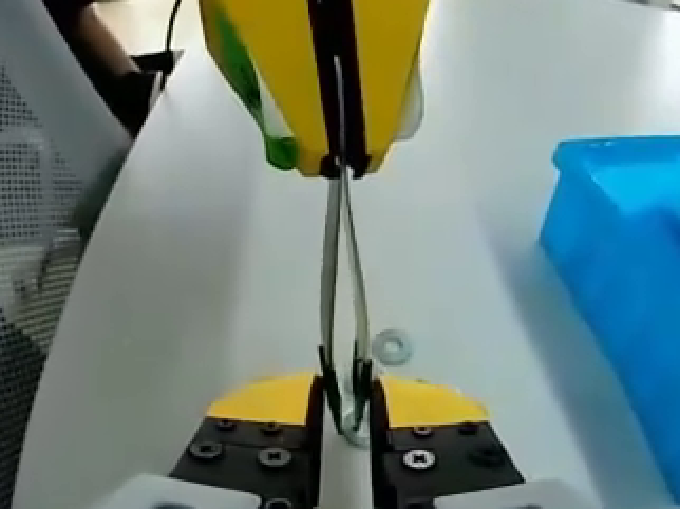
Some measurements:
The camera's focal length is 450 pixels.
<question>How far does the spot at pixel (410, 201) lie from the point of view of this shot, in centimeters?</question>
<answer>23.6</answer>
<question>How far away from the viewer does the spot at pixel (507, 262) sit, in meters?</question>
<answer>0.205</answer>
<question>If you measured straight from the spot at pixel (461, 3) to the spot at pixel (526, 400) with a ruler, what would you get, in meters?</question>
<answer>0.552</answer>
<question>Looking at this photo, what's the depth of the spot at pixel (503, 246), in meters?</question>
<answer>0.213</answer>
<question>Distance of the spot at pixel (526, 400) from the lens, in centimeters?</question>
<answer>15.5</answer>
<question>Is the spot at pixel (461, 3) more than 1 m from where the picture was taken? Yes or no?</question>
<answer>no</answer>
